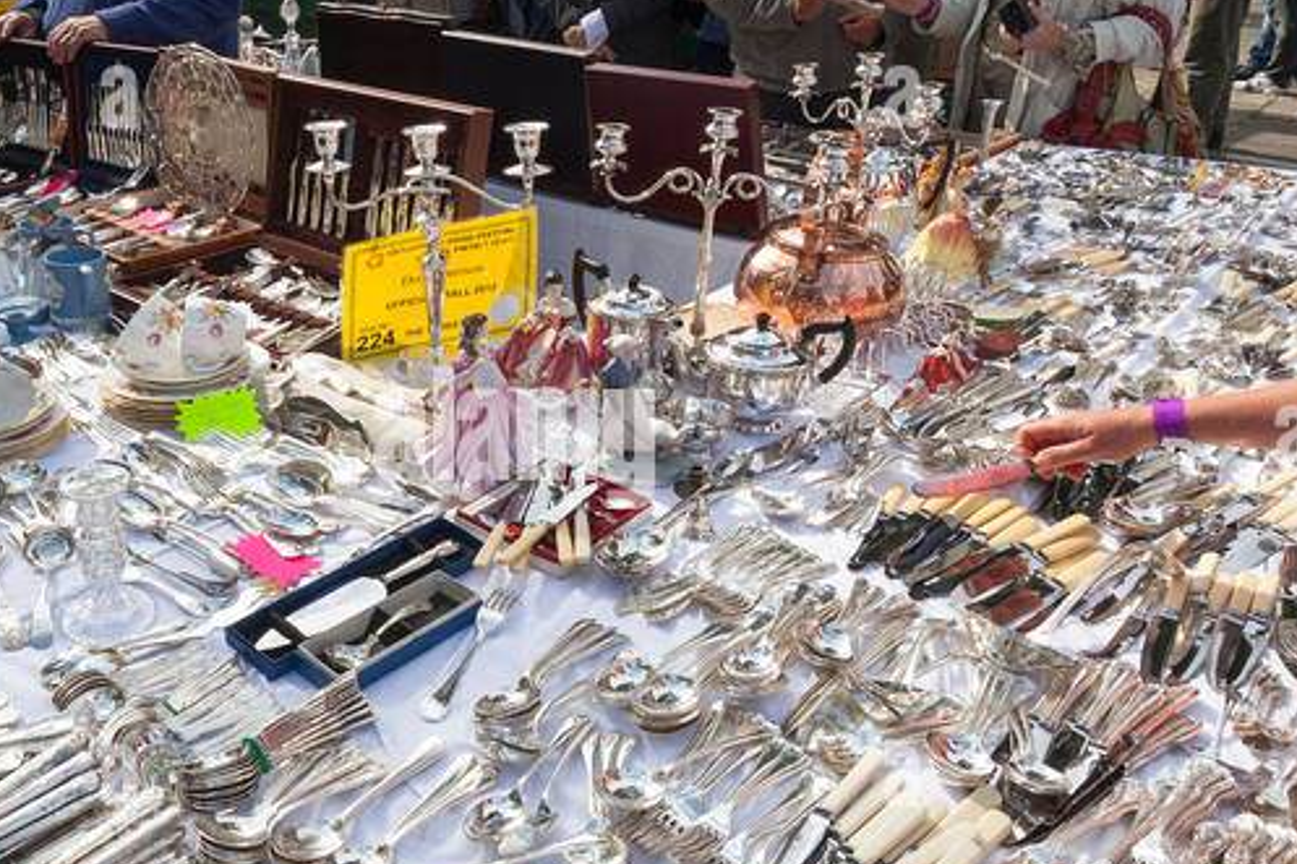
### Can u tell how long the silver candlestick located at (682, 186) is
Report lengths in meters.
0.27 m

